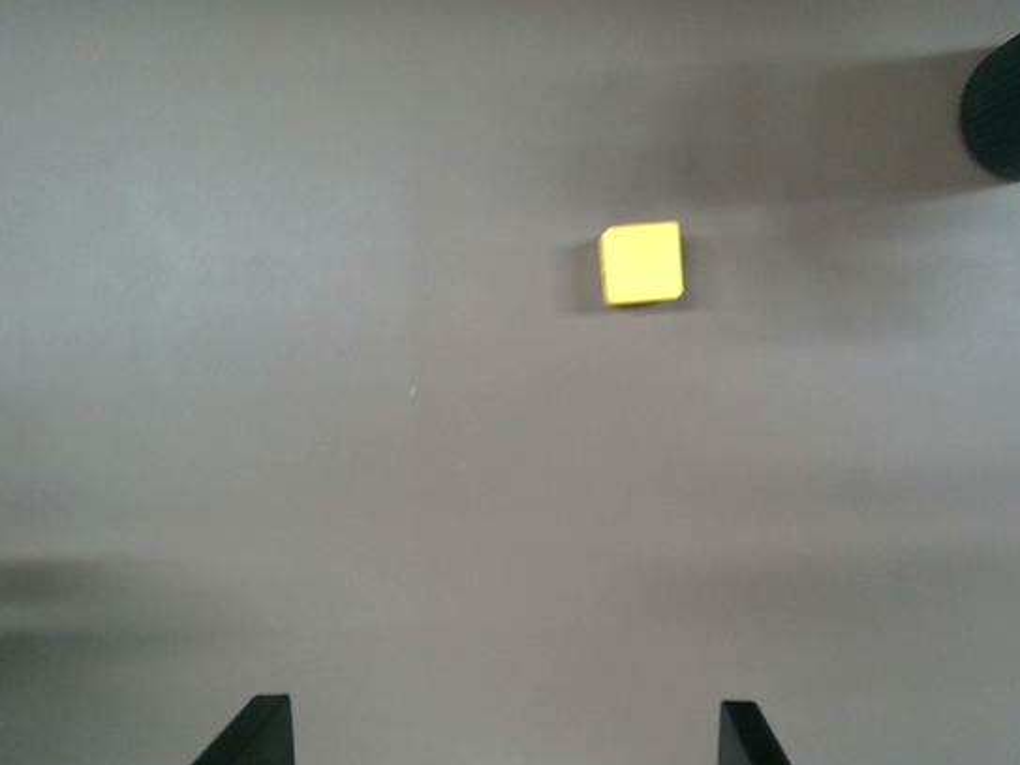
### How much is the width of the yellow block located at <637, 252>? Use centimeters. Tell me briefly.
The true width of the yellow block located at <637, 252> is 5.2 centimeters.

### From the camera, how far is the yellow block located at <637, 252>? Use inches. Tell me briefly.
Measured from the camera, the yellow block located at <637, 252> is 19.0 inches away.

